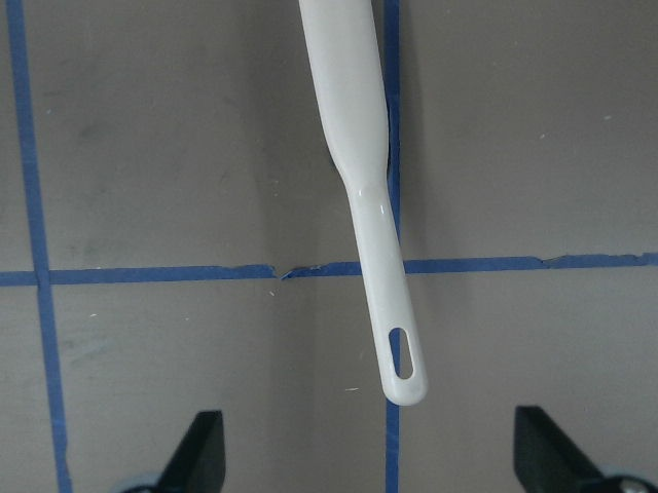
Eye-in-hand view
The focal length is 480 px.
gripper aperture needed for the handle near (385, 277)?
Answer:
about 2.3 centimetres
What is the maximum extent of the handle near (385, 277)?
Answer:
about 12.2 centimetres
